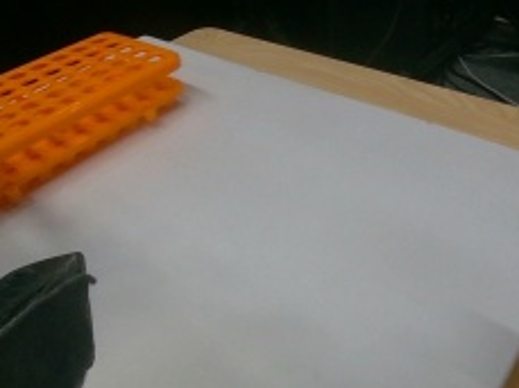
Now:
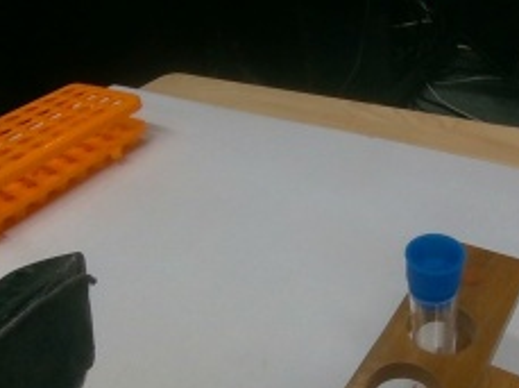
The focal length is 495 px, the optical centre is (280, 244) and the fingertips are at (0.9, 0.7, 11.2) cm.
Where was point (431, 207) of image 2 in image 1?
[497, 213]
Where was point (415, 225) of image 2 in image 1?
[479, 232]
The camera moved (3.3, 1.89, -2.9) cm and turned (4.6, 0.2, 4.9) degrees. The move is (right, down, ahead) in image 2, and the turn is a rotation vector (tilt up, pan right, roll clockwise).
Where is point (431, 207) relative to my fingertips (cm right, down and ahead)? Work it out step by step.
Match in image 1: (497, 213)
Lens distortion: small
Without the rotation = (497, 213) rotated by (-4.6, -0.2, -4.9) degrees = (493, 234)
Shift in x = 493 - 431 = 62 px
Pixels from centre = 493 - 280 = 213 px
Depth = (focal length * move right - pixels from centre * move ahead) / shift = (495 * 3.3 - 213 * (-2.9)) / 62 = (1633.5 - (-617.7)) / 62 = 2251.2 / 62 = 36.3 cm
Right of the camera = (x - centre x) * depth / focal length = (431 - 280) * 36.3 / 495 = 11.1 cm
Down from the camera = (y - centre y) * depth / focal length = (207 - 244) * 36.3 / 495 = -2.7 cm
From the fingertips = (right, down, depth) - fingertips = (11.1, -2.7, 36.3) - (0.9, 0.7, 11.2) = (10.2, -3.4, 25.1) cm
Between the fingers? no
